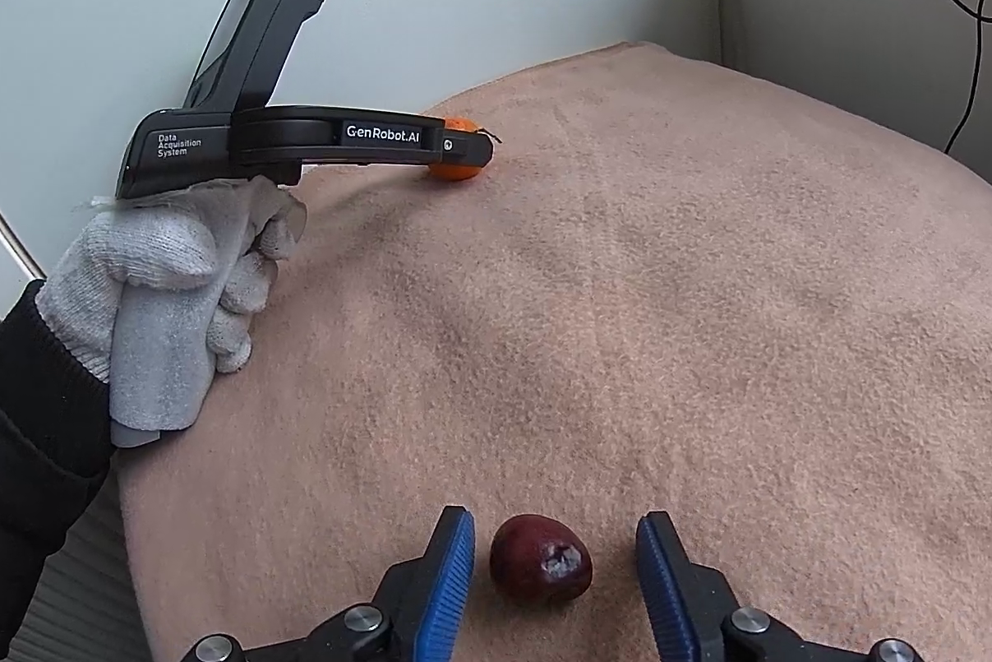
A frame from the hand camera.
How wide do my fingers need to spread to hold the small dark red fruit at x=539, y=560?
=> ~2.3 cm
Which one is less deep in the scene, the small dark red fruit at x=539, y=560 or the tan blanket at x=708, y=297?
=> the small dark red fruit
